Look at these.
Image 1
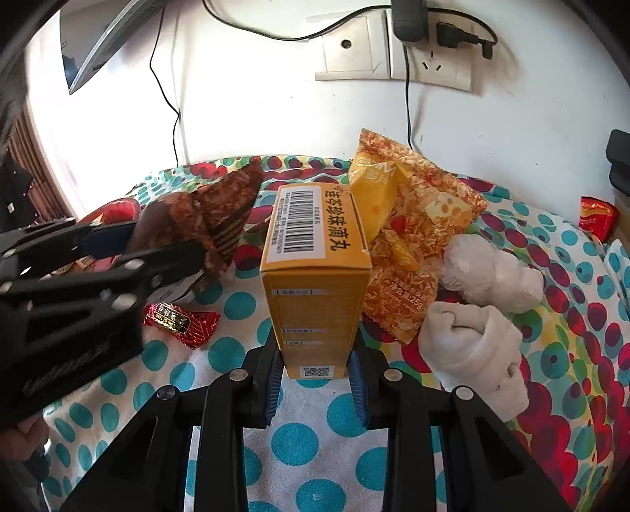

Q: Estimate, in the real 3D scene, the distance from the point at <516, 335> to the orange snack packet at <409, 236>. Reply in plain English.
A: Looks like 93 mm.
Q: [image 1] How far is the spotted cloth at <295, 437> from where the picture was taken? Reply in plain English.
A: Depth: 103 mm.
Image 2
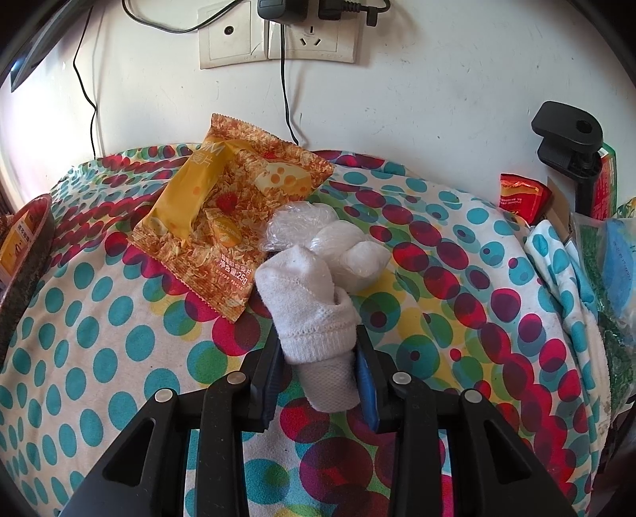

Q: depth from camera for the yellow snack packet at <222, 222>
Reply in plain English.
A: Close to 136 mm.
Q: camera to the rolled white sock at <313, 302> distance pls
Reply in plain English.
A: About 97 mm from the camera.
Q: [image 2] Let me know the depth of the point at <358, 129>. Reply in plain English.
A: Roughly 224 mm from the viewpoint.
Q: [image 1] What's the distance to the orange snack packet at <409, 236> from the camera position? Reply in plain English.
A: That's 152 mm.
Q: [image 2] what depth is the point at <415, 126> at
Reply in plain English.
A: The depth is 205 mm.
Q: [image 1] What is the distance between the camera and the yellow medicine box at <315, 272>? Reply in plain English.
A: Roughly 61 mm.
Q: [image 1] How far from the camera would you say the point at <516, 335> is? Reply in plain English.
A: 85 mm from the camera.
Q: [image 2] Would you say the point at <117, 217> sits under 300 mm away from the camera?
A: yep
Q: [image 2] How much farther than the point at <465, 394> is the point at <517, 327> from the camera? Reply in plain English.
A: Roughly 63 mm.
